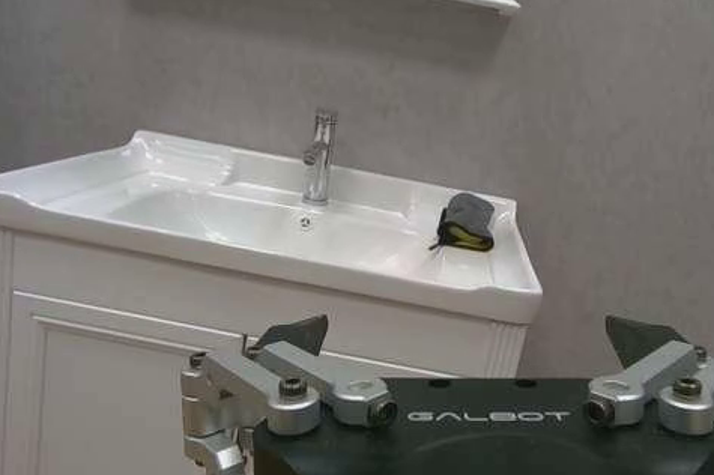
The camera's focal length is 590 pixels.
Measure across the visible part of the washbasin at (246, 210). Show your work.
Physical span: about 78.8 cm
Endpoints: (22, 169), (529, 263)
Apparent span = sqrt((529 - 22)^2 + (263 - 169)^2) = 516 px
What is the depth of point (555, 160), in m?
1.213
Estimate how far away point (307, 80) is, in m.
1.195
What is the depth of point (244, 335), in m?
0.813
